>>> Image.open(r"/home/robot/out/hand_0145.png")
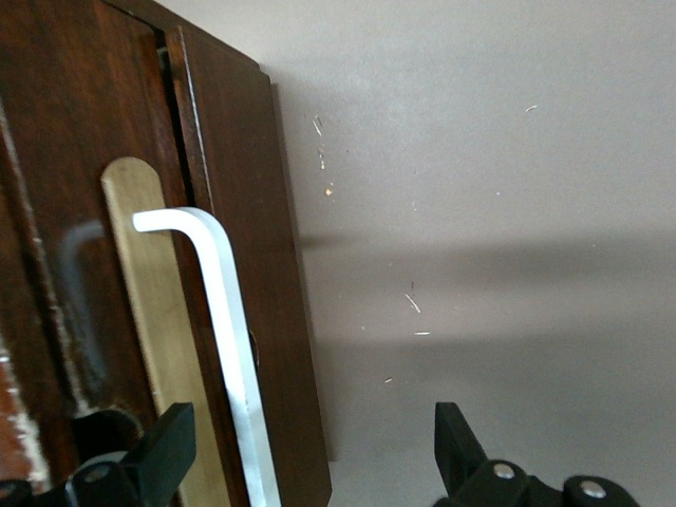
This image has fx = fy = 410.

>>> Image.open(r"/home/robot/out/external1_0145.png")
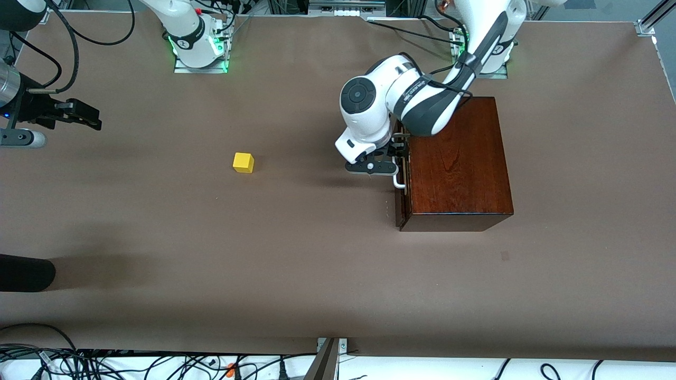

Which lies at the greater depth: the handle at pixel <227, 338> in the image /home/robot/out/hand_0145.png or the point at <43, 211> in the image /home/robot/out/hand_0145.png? The handle at pixel <227, 338> in the image /home/robot/out/hand_0145.png.
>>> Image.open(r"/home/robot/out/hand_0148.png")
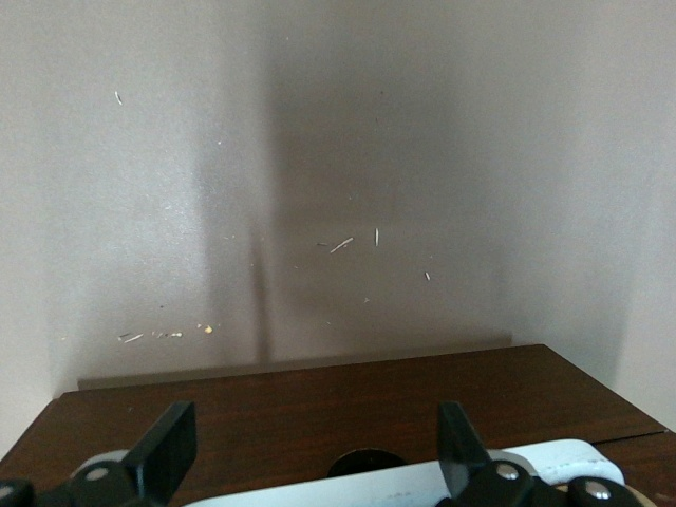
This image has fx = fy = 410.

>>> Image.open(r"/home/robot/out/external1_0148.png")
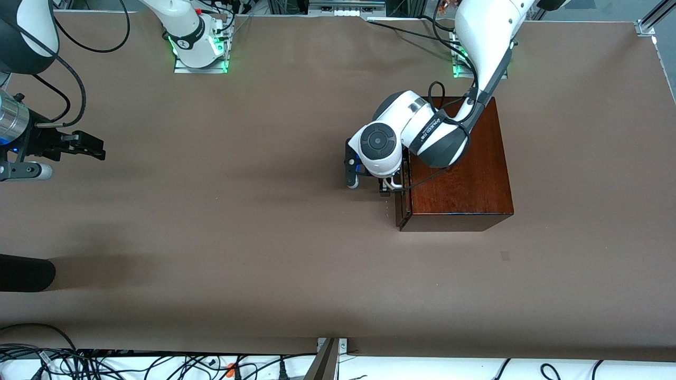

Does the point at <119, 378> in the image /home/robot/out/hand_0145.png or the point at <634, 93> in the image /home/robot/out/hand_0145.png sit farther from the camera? The point at <634, 93> in the image /home/robot/out/hand_0145.png.
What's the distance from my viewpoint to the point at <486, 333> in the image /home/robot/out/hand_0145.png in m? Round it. 0.29 m.
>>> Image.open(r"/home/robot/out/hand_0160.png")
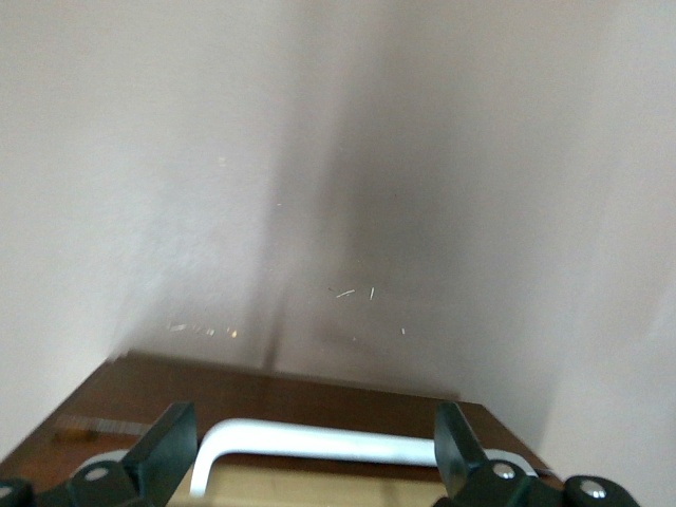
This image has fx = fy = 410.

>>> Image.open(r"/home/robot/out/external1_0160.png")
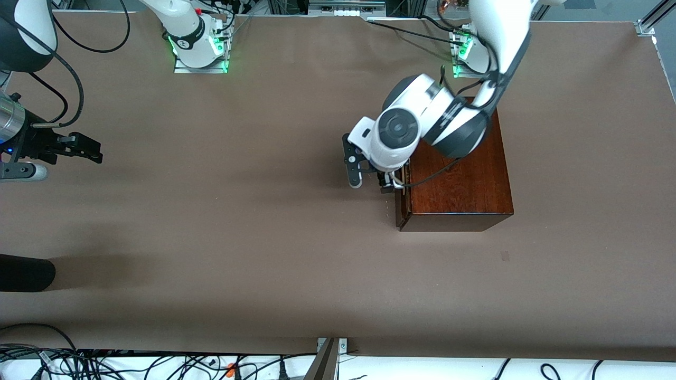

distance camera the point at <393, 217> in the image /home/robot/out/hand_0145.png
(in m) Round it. 0.29 m.
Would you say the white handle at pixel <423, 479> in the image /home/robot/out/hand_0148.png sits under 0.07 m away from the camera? No.
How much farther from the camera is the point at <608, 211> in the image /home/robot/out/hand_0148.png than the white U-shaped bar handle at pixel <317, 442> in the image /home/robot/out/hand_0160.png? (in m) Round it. 0.08 m.
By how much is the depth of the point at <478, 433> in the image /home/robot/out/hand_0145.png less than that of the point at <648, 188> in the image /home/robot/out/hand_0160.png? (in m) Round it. 0.10 m.
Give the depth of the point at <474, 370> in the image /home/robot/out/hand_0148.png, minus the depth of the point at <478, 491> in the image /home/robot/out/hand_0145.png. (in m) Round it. 0.18 m.
